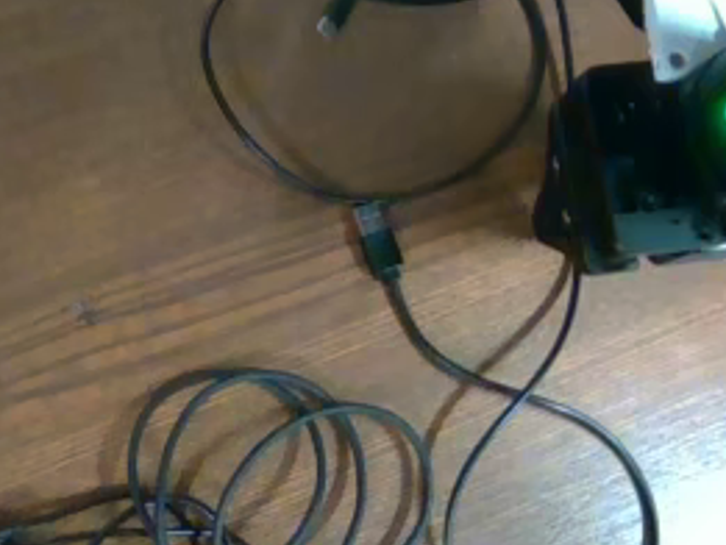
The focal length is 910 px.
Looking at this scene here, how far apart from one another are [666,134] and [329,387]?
0.520 ft

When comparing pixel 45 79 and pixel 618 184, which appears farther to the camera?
pixel 45 79

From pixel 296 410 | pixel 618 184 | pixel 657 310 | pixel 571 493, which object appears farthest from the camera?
pixel 657 310

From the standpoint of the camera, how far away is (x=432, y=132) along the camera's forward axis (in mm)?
416

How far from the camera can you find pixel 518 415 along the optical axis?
1.305 feet

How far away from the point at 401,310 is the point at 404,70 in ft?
0.360

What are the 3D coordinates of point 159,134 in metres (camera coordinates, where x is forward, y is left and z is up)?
(0.383, 0.087, 0.059)

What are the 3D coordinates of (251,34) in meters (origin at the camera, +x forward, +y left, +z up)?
(0.404, 0.050, 0.105)

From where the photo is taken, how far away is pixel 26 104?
37.0 centimetres

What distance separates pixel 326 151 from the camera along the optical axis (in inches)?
15.80

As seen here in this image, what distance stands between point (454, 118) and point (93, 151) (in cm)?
16.1

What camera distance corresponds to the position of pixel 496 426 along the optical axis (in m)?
0.388

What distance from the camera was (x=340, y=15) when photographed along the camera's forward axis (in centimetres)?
41.6

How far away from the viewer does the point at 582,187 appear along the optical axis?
0.330 m

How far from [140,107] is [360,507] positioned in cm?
19.2

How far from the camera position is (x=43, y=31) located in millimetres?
379

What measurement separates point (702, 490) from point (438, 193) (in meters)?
0.174

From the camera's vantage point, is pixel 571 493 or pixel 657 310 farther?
pixel 657 310

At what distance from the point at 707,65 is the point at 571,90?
0.042m

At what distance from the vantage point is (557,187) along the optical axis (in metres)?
0.385

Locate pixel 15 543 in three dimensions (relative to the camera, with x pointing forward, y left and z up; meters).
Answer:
(0.331, 0.135, -0.105)

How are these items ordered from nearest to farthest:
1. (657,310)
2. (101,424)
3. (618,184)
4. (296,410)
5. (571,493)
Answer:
(618,184) → (101,424) → (296,410) → (571,493) → (657,310)
